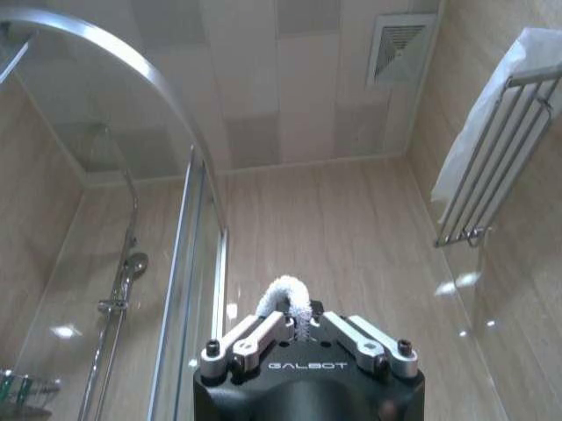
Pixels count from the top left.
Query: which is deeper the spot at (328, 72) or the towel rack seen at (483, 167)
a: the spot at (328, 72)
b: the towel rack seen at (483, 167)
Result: a
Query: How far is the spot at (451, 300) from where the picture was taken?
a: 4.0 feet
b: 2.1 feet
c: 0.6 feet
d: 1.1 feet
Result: a
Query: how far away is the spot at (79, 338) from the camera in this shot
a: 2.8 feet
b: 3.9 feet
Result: b
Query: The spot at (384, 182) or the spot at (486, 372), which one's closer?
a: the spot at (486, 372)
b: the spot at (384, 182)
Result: a
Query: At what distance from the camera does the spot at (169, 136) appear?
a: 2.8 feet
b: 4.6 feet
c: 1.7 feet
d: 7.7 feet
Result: b
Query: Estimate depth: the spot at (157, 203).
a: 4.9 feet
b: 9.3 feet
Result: a
